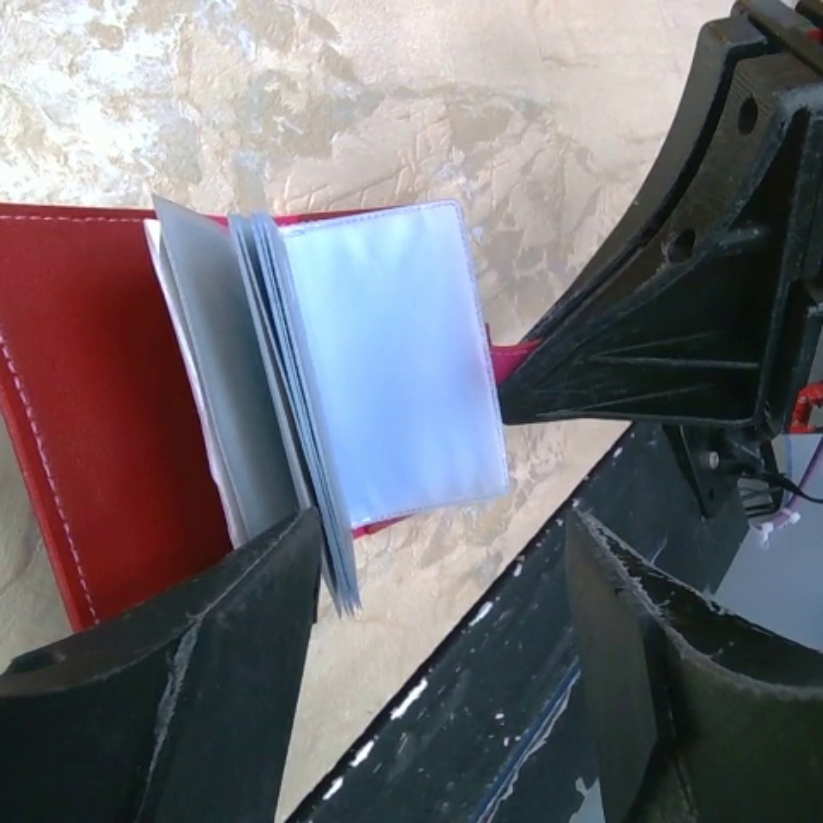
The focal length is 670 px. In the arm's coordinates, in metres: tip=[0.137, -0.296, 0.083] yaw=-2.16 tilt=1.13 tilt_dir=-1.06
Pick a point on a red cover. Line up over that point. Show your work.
Red cover: pixel (57, 287)
Spot straight below the gripper: (278, 515)
Gap right in the image: about -0.066 m
Gap up in the image: about 0.051 m
Image right, in the arm's axes = (cos(yaw), sin(yaw)) = (cos(-2.16), sin(-2.16)) = (-0.556, -0.831)
Image up, in the arm's axes = (-sin(yaw), cos(yaw)) = (0.831, -0.556)
Move = gap right * image right + gap up * image up = -0.066 * (-0.556, -0.831) + 0.051 * (0.831, -0.556) = (0.079, 0.026) m
New position = tip + move = (0.137, -0.296) + (0.079, 0.026) = (0.216, -0.270) m
Distance to move = sqrt(0.079^2 + 0.026^2) = 0.083 m
Lined up before moving (within 0.02 m)? 0.083 >= 0.02, so no
